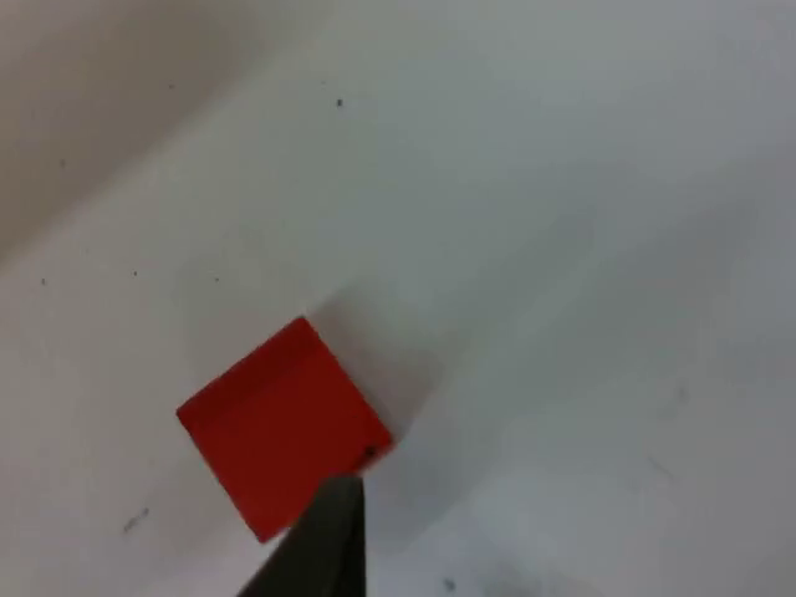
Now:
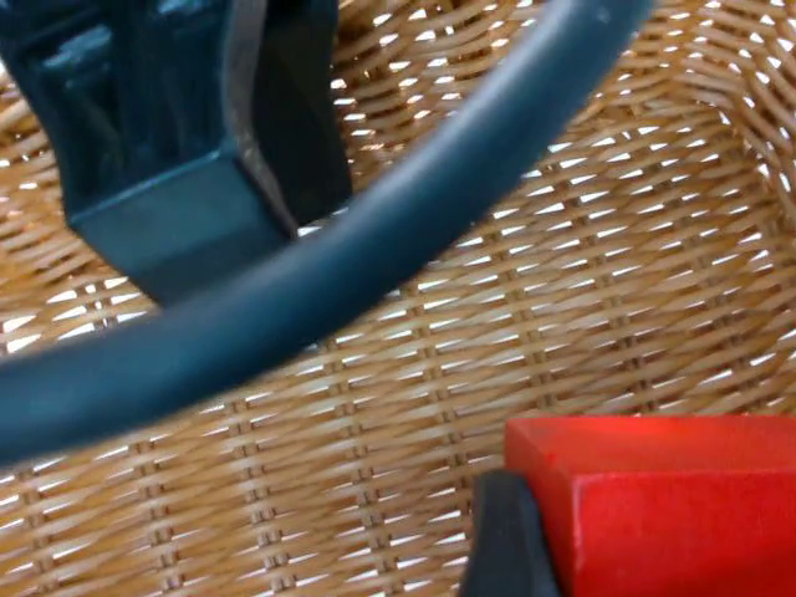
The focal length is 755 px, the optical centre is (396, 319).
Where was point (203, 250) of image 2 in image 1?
moved
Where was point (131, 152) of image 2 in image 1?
moved
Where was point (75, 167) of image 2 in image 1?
moved
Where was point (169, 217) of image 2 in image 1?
moved
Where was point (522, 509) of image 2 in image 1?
on the gripper
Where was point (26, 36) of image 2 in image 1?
moved
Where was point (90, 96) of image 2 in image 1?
moved
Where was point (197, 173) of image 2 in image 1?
moved
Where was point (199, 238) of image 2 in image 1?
moved
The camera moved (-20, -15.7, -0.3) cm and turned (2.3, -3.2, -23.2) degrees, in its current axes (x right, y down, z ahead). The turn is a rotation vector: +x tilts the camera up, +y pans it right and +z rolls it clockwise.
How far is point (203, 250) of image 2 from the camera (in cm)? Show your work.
Same point in image 1: it moved, so can't triangulate
Depth ≈ 10.2 cm
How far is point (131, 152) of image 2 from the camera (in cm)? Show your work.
Same point in image 1: it moved, so can't triangulate
Depth ≈ 9.4 cm
